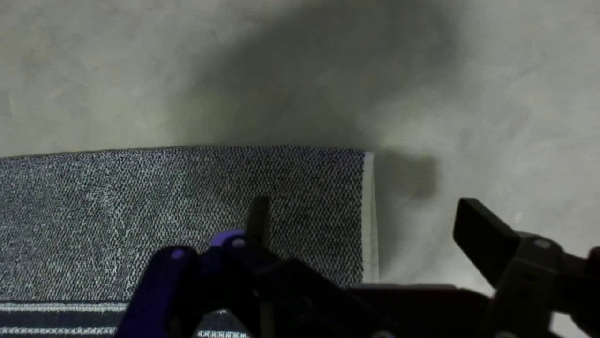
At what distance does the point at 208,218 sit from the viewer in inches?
11.43

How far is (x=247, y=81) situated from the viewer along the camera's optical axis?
0.32 meters

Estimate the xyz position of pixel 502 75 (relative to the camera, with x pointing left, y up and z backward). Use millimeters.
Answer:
(-174, 82, -297)

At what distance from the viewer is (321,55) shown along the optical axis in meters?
0.32

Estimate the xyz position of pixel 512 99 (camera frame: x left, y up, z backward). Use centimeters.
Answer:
(-18.0, 6.1, -29.3)

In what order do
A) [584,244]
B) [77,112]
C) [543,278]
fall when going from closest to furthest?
[543,278] → [584,244] → [77,112]

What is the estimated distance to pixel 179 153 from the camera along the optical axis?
30.1 cm

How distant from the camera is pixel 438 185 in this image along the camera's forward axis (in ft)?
0.95

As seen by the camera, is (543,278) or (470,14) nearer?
(543,278)

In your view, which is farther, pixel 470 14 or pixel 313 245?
pixel 470 14

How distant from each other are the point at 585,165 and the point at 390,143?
156mm

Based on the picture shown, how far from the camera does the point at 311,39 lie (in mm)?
320

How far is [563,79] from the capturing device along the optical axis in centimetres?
29.1

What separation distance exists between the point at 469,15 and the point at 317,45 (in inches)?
5.40

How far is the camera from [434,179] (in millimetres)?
291

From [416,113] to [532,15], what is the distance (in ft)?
0.44

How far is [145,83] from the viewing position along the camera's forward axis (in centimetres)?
33.3

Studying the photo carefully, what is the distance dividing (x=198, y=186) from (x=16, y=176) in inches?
6.98

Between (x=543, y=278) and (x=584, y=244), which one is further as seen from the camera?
(x=584, y=244)

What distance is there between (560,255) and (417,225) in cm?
17.8

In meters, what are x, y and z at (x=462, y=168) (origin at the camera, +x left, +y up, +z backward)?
(-0.137, 0.002, -0.290)

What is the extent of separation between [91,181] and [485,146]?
347mm

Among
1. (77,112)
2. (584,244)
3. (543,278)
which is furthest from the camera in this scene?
(77,112)
